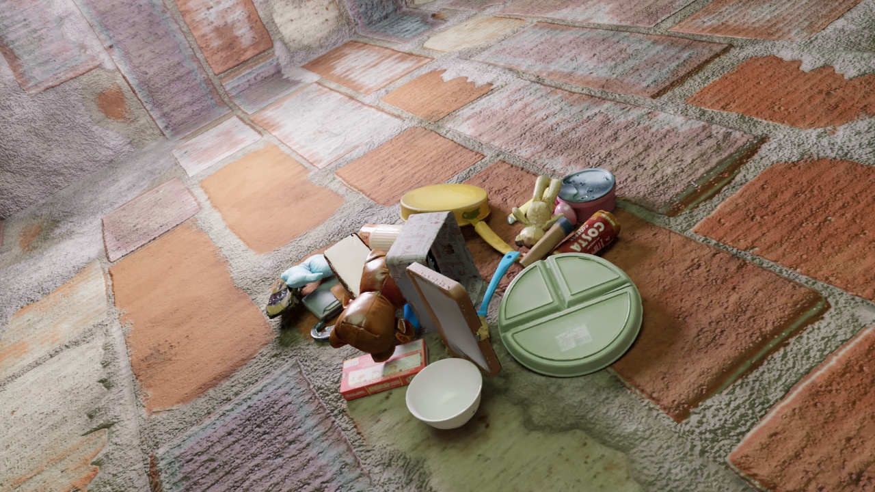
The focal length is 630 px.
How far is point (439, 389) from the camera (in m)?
0.905
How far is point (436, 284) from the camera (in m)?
0.922
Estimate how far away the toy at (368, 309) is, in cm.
108.7
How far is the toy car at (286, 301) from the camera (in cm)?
132.1
